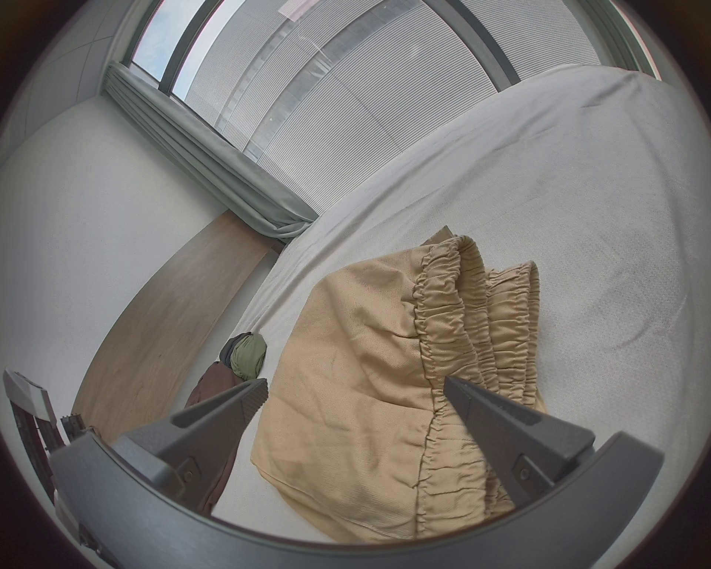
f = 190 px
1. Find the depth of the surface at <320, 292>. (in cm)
Roughly 23.3 centimetres
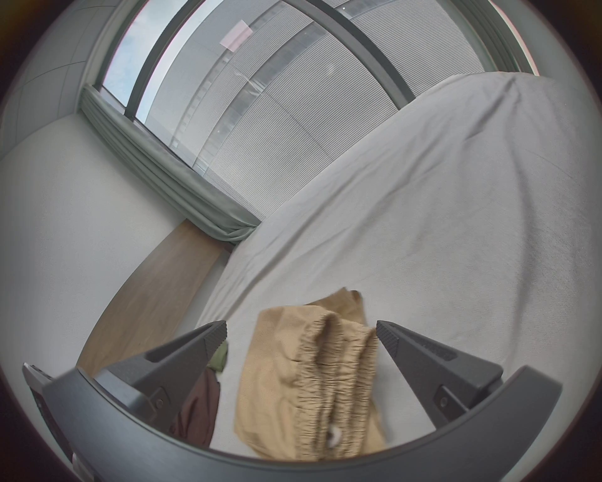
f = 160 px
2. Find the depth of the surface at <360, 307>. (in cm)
Roughly 20.1 centimetres
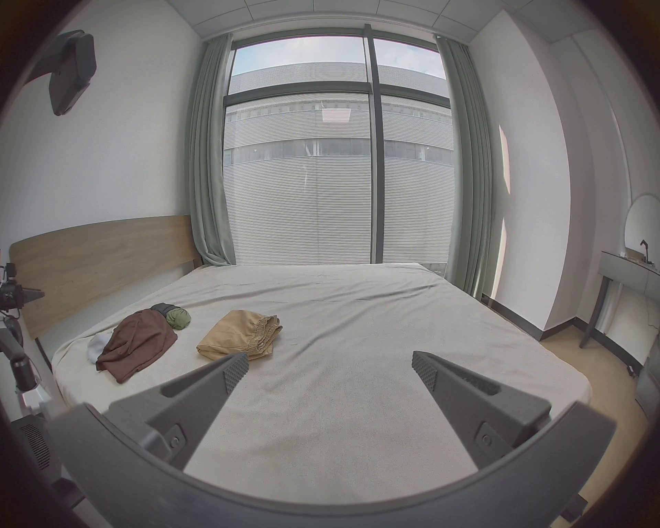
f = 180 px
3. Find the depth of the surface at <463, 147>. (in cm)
Roughly 115.3 centimetres
